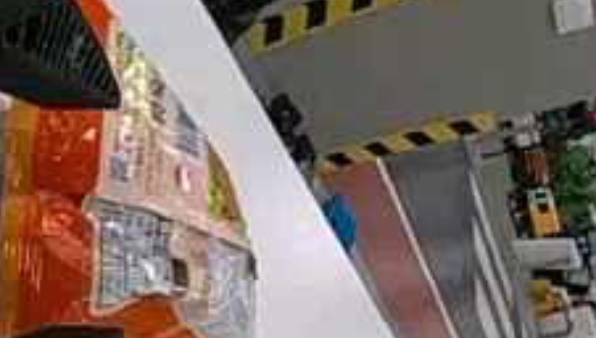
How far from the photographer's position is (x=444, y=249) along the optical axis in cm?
466.4

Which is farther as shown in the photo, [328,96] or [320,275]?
[328,96]

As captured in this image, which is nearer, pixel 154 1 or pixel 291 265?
pixel 154 1

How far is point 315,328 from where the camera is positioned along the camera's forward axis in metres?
0.664

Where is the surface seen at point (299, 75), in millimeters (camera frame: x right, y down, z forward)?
(7, -380, 2387)

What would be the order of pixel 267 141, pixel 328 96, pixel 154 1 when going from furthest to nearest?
1. pixel 328 96
2. pixel 267 141
3. pixel 154 1

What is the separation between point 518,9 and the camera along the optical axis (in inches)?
81.18

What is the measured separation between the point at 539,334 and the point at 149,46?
1007.5 centimetres

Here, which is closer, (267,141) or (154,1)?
(154,1)

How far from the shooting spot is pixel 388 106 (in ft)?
7.764

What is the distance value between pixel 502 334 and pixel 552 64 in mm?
5129

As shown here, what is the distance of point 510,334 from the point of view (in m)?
7.051

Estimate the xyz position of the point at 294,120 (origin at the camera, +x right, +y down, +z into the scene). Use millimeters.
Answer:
(-15, -198, 2392)

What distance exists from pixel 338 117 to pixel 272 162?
5.923ft

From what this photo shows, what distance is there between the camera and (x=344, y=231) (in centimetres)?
256.5

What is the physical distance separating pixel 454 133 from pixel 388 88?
0.332m

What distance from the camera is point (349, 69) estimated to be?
7.632 ft

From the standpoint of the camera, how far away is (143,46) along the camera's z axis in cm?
48.4

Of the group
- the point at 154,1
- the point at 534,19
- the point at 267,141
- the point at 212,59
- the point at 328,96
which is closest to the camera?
the point at 154,1

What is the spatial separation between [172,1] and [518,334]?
8259 mm

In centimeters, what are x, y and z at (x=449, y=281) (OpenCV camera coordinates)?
(124.1, 91.9, 460.2)

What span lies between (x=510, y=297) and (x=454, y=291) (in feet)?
11.665

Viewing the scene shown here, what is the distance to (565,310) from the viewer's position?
30.319ft
